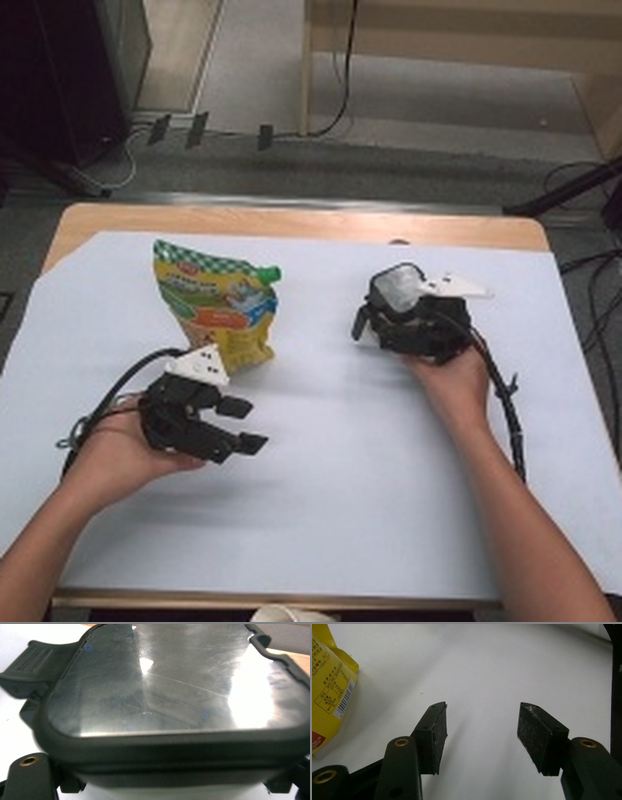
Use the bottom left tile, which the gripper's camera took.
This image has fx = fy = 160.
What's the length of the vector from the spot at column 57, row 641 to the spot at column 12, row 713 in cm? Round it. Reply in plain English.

My estimate is 16 cm.

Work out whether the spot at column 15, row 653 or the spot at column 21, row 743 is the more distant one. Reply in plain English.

The spot at column 15, row 653 lies farther out.

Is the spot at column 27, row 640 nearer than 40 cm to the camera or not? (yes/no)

Yes

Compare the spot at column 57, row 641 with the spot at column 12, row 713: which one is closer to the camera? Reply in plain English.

The spot at column 12, row 713.

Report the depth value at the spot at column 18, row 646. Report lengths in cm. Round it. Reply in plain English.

Approximately 26 cm.

